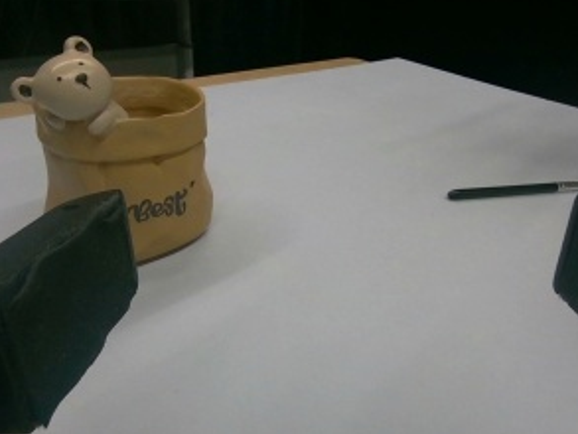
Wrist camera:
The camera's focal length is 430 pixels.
what is distance of point [302, 50] to the camera
Answer: Roughly 156.0 cm from the viewpoint.
Give a pixel on the pot, and its distance along the optical axis in cm. Write 'absent' for anything that's not in the picture.
Answer: [129, 172], 19.8 cm
I want to know how far point [519, 348] is from the camera.
Answer: That's 19.2 cm.
Tell me the distance between the pen at [525, 190] and point [375, 421]. Write 'absent' for anything that's not in the picture.
Answer: I get 25.0 cm.
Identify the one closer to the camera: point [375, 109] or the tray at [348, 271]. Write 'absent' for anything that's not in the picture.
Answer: absent
